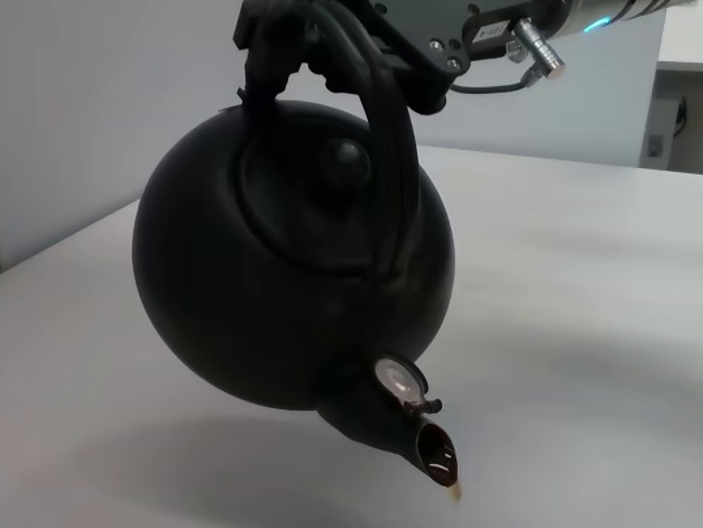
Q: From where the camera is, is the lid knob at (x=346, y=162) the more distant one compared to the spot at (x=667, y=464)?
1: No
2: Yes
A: 1
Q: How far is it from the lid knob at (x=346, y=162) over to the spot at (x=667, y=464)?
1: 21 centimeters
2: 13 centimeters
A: 1
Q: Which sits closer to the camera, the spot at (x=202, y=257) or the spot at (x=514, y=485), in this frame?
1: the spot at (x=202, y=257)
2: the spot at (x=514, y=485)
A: 1
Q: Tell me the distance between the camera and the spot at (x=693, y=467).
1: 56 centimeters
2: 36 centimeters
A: 2
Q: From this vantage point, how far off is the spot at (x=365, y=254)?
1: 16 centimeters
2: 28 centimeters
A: 2
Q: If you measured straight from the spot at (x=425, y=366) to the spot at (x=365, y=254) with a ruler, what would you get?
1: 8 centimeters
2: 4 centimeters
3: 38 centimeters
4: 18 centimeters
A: 4
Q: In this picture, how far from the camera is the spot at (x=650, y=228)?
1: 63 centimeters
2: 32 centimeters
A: 1
